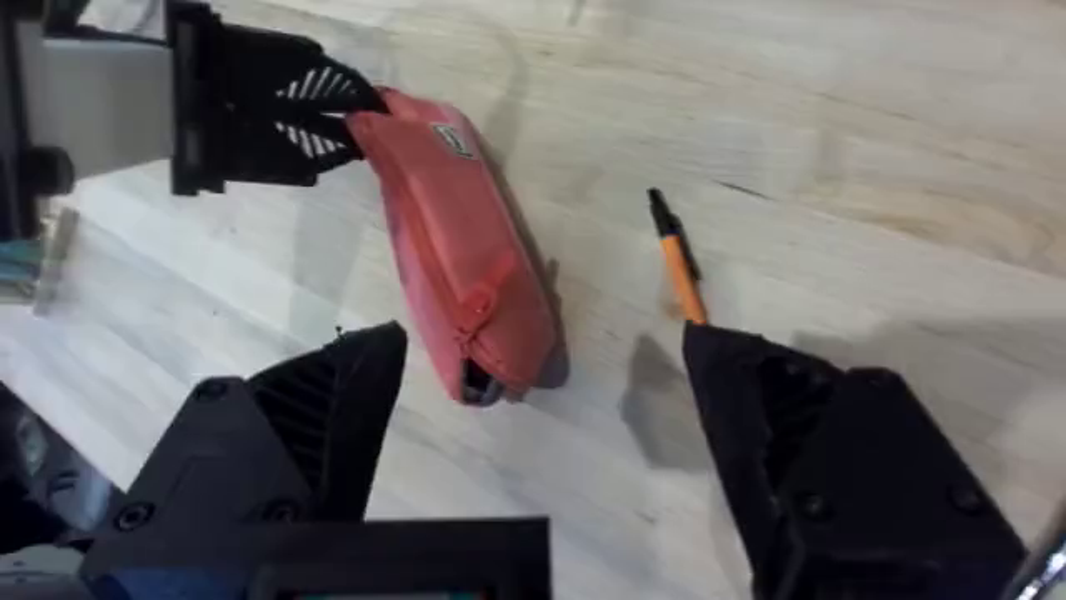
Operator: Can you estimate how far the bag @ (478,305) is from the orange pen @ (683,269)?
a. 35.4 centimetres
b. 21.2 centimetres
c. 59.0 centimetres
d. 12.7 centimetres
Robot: d
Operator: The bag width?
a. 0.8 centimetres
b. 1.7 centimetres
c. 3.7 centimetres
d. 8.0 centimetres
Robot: d
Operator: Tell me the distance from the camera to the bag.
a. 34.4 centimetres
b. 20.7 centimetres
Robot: a
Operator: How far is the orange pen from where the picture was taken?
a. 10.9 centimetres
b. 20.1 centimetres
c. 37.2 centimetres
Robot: c
